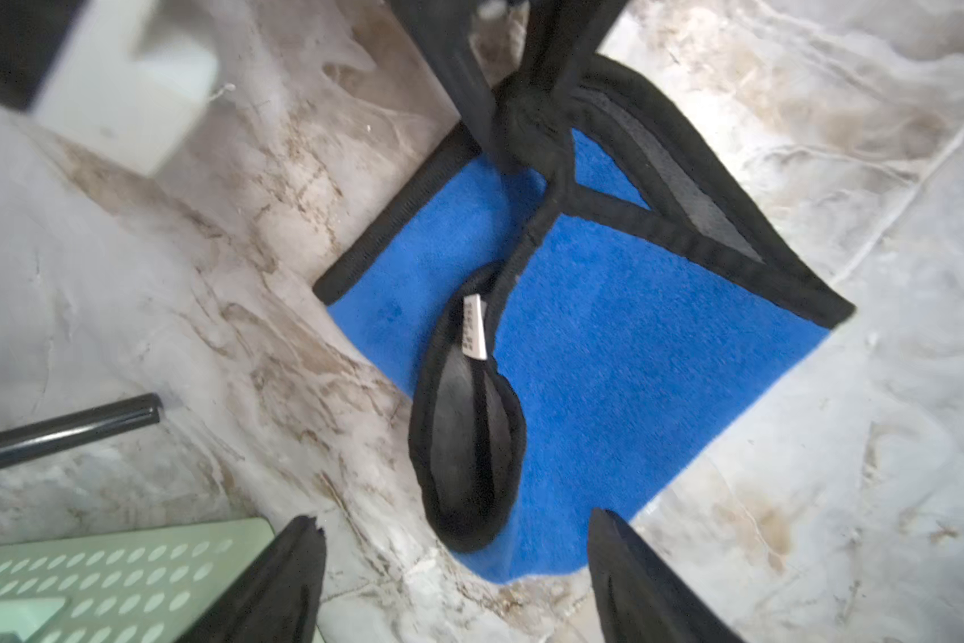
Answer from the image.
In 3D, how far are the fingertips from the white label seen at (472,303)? 7.8 cm
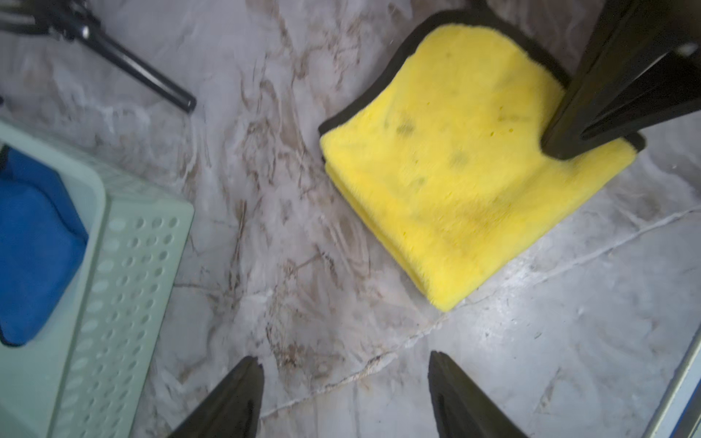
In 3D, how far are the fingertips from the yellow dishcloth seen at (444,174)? 12.7 cm
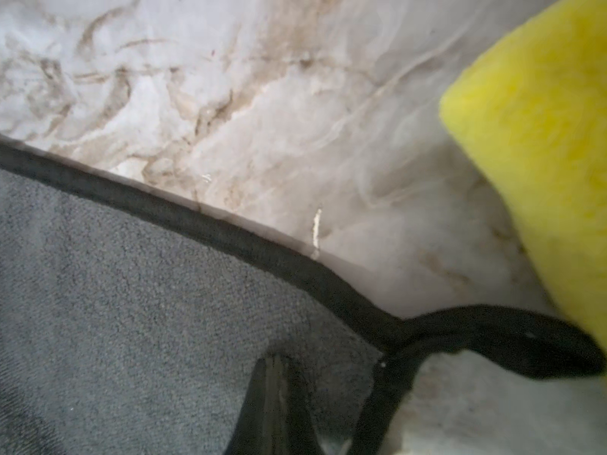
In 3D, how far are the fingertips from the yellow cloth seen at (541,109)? 9.7 cm
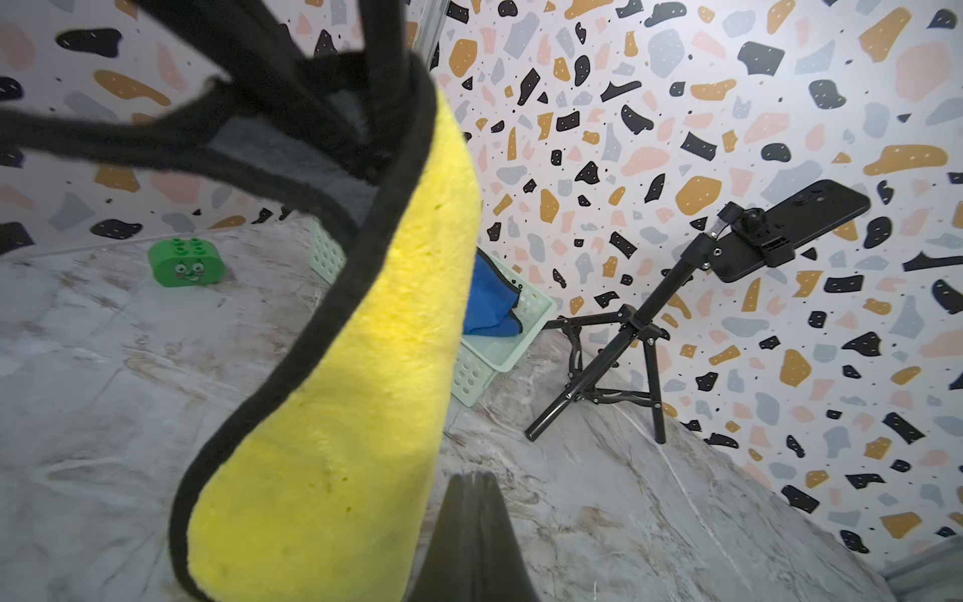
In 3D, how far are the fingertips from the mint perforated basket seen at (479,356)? 29.6 cm
